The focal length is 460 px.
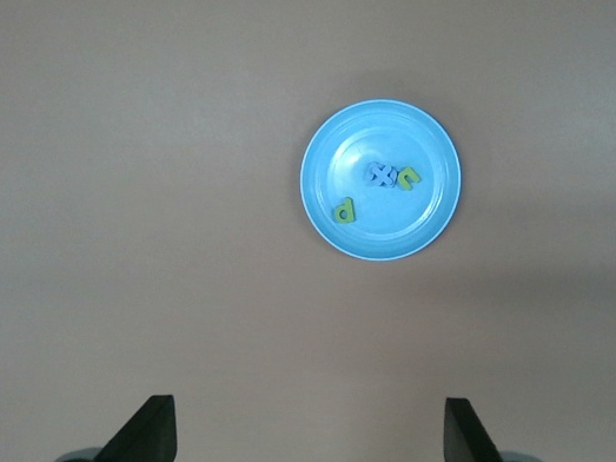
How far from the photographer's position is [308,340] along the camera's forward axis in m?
0.64

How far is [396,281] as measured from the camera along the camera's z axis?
0.61 metres

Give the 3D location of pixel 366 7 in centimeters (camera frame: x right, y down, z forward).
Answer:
(7.2, -27.2, 56.2)

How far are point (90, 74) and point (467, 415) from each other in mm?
653

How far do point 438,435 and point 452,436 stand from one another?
1.853ft

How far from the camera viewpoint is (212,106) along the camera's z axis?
61.0 centimetres

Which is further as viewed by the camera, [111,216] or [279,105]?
[111,216]

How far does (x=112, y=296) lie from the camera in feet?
2.20

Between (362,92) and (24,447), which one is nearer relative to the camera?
(362,92)

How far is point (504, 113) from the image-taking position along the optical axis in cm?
55.5

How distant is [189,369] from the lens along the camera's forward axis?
2.203 ft

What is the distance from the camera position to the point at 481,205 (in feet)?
1.89

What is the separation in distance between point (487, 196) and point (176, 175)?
411mm

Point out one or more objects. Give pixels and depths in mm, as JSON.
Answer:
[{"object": "blue plate", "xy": [365, 230], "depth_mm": 598}]

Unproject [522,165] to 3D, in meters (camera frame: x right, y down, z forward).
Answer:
(0.270, -0.082, 0.560)

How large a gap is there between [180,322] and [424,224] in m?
0.37

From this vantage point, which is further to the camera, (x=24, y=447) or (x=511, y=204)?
(x=24, y=447)

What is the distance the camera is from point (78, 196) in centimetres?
65.6
